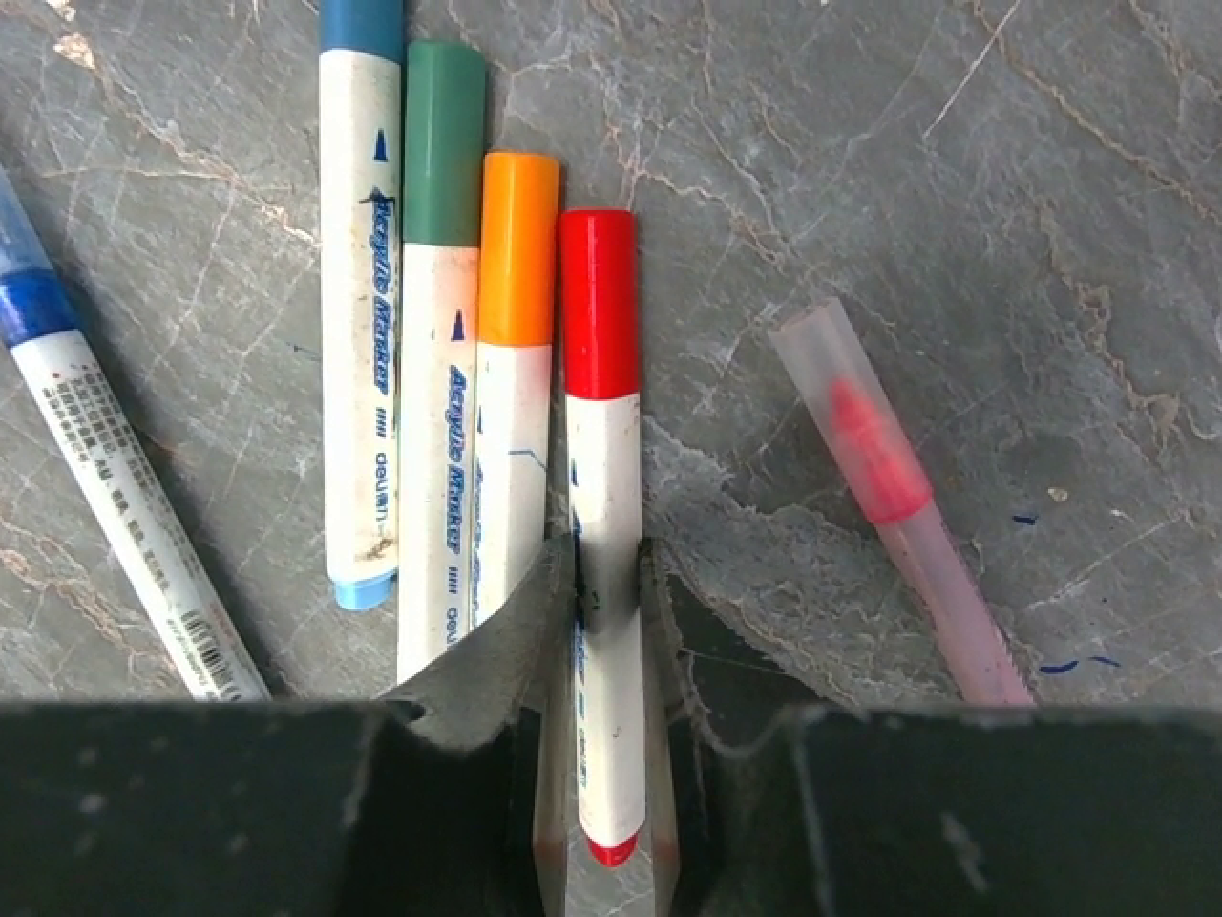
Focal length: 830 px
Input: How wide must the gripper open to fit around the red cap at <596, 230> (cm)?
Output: around 1.2 cm
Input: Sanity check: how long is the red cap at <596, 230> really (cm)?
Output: around 3.0 cm
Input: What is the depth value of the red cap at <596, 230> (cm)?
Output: around 12.9 cm
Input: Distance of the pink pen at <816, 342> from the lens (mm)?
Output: around 135 mm
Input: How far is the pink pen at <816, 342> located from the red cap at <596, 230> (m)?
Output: around 0.040 m
